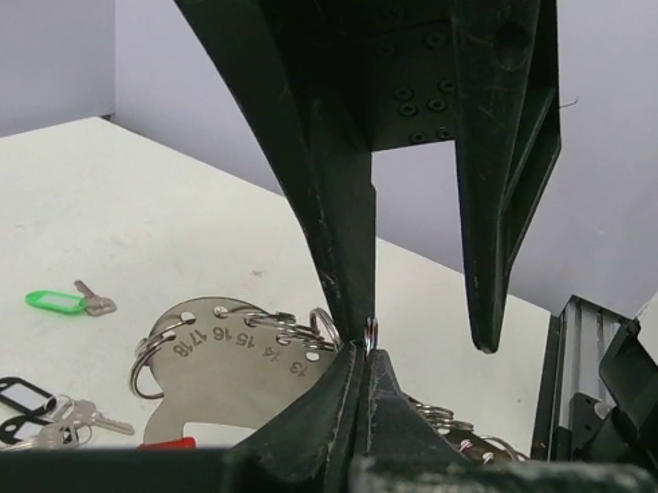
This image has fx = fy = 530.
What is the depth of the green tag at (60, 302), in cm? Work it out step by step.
Physical span ≈ 4.9 cm
Edges: (25, 296), (85, 307)
Span in pixels = √((85 - 25)² + (307 - 296)²) = 61 px
Distance = focal length · physical span / span in pixels = 530 · 4.9 / 61 = 42.6 cm
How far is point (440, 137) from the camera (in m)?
0.183
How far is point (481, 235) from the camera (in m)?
0.135
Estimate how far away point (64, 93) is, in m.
0.713
